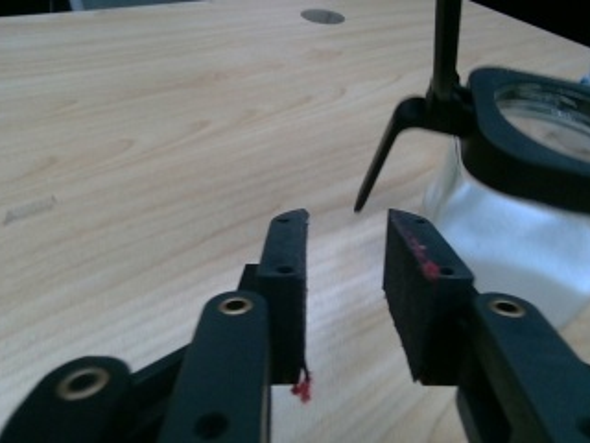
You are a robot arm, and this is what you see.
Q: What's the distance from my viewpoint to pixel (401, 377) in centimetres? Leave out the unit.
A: 15.2
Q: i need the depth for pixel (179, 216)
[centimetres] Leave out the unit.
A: 20.4
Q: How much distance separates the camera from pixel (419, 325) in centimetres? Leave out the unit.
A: 7.7
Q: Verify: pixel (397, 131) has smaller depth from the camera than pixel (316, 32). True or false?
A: true
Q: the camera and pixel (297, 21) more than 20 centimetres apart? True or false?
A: true
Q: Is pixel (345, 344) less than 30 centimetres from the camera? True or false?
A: true
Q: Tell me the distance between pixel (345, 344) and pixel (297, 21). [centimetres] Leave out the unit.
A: 37.3
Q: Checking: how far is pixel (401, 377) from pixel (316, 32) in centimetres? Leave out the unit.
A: 35.9
